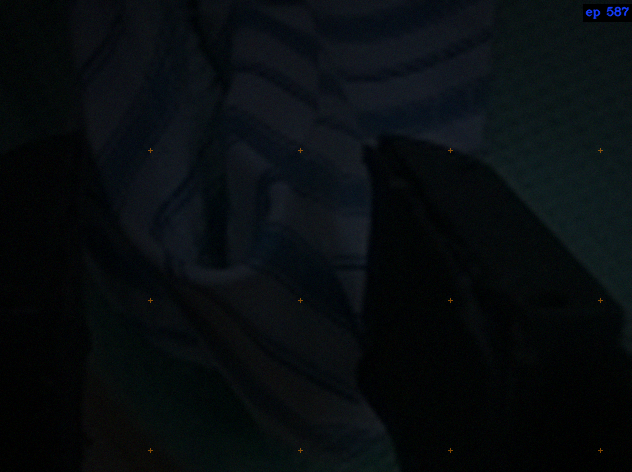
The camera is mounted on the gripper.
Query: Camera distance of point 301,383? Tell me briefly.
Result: 10.7 cm, roughly.
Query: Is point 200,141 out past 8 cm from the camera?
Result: yes
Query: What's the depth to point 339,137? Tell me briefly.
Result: Somewhere near 11.2 cm.
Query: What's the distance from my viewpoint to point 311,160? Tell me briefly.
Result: Point 311,160 sits about 10.6 cm away.
